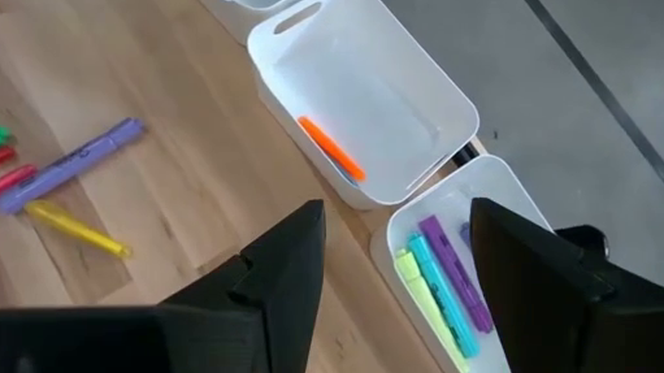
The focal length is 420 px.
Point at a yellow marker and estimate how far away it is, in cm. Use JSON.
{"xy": [44, 209], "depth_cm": 33.9}
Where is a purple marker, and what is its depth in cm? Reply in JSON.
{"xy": [35, 186], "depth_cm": 33.6}
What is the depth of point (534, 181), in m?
1.50
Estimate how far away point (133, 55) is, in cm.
40.6
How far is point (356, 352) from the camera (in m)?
0.37
